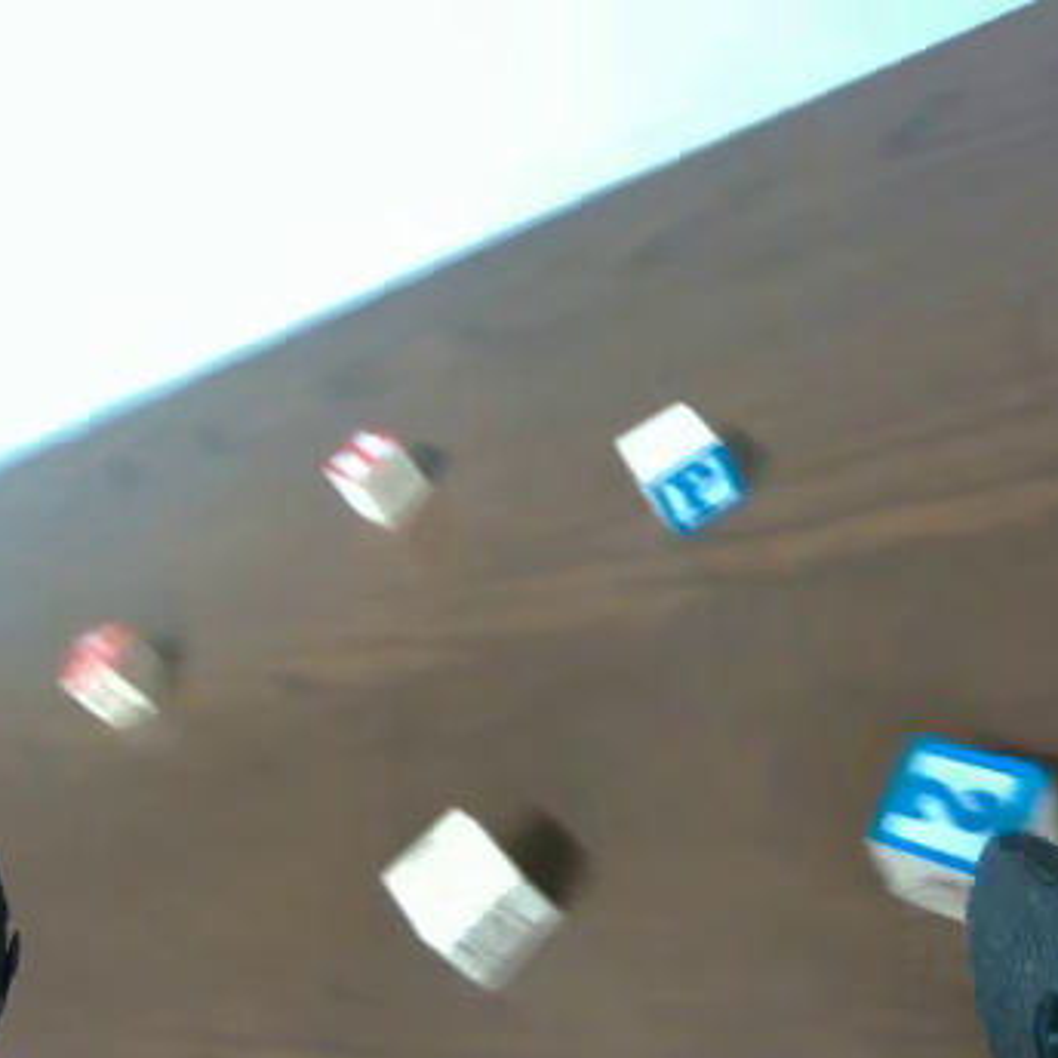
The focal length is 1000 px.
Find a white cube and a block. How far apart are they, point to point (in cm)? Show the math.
White cube: at (109, 678), depth ~ 45.3 cm
Block: at (964, 795), depth ~ 22.1 cm
Offset across the image ~ 27.5 cm
Depth offset = 45.3 - 22.1 = 23.2 cm
Straight-line distance = sqrt(offset across the image**2 + depth offset**2) = sqrt(27.5**2 + 23.2**2) = 36.0 cm
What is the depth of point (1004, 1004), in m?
0.09
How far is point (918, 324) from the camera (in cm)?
38.0
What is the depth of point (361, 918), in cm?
32.3
